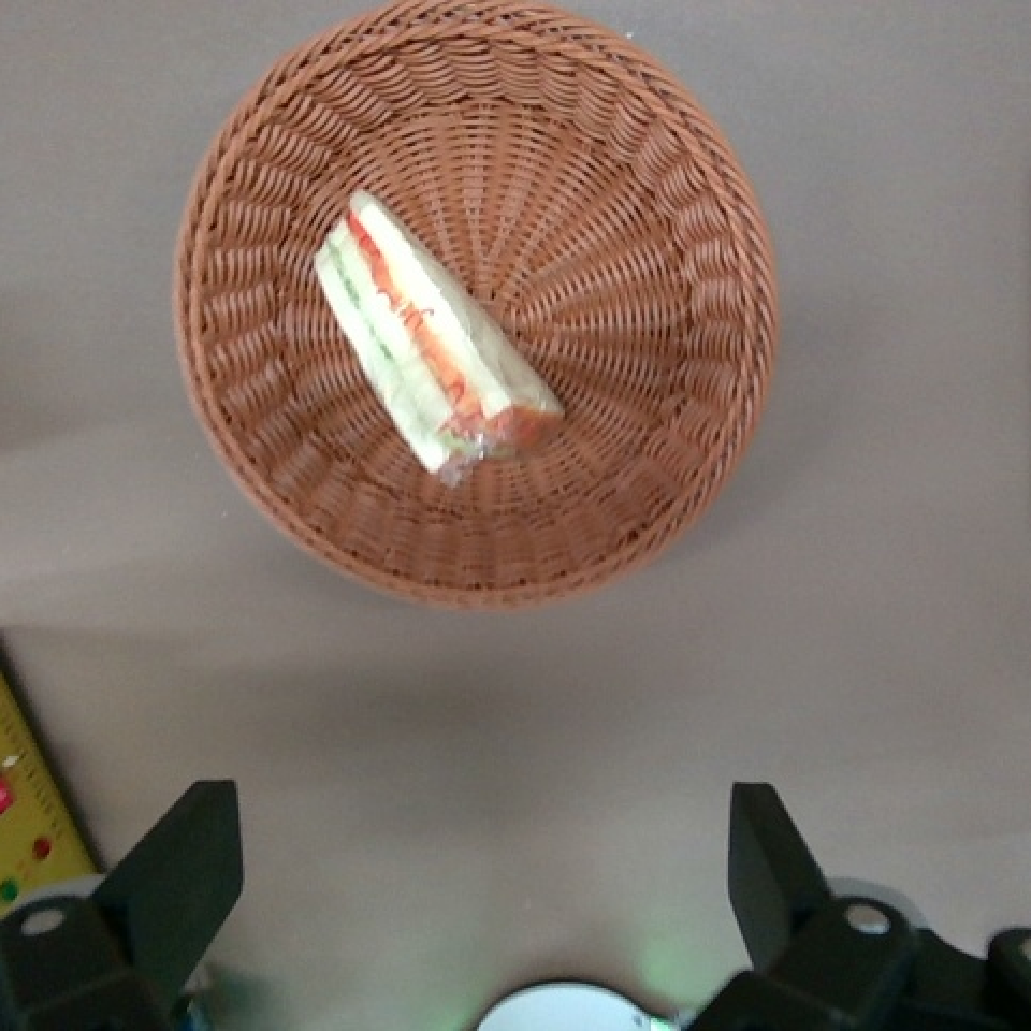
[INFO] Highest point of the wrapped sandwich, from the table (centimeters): 13
